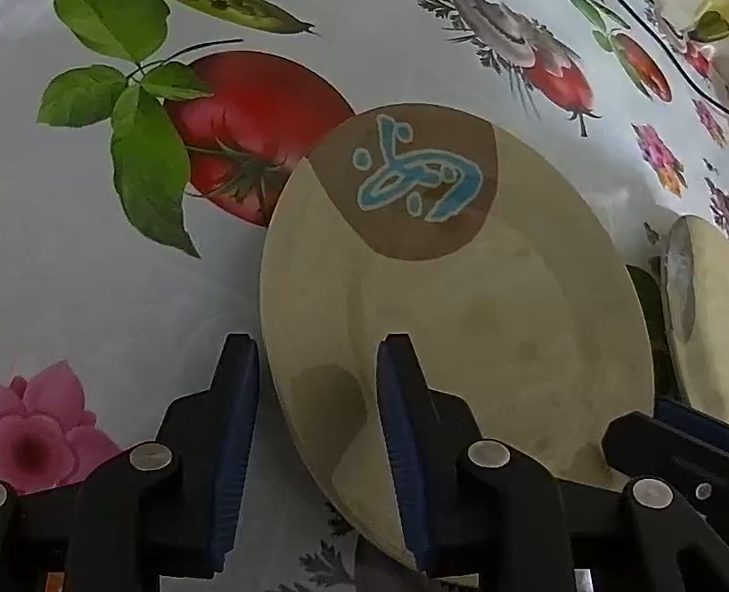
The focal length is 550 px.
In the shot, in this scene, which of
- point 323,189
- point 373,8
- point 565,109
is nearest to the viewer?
point 323,189

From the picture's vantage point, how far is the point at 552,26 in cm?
30.0

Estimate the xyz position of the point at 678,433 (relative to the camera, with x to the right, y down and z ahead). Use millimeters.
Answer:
(94, 44, 142)

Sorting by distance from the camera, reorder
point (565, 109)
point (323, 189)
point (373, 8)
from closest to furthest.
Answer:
point (323, 189) → point (373, 8) → point (565, 109)

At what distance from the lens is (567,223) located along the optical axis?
0.193 meters

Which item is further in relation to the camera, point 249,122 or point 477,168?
point 477,168

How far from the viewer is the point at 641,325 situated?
18.8cm

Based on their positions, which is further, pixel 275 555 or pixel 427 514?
pixel 275 555

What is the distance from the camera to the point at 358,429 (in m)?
0.128

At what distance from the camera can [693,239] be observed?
248 mm

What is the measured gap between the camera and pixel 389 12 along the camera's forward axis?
0.704 ft

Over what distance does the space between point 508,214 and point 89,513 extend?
15.8 centimetres

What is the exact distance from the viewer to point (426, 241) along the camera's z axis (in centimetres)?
16.4

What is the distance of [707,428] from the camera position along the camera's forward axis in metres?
0.163

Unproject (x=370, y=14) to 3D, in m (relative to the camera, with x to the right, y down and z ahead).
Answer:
(0.004, -0.116, 0.207)

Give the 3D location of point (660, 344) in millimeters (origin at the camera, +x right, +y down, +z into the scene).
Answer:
(135, 26, 224)

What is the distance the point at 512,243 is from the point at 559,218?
0.025 meters

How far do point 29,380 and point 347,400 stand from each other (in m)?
0.073

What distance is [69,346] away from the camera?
0.111 meters

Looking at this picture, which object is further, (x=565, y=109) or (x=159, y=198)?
(x=565, y=109)

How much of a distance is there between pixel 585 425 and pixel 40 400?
6.23 inches

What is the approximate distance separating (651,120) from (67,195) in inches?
13.62

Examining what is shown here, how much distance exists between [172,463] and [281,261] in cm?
6.0
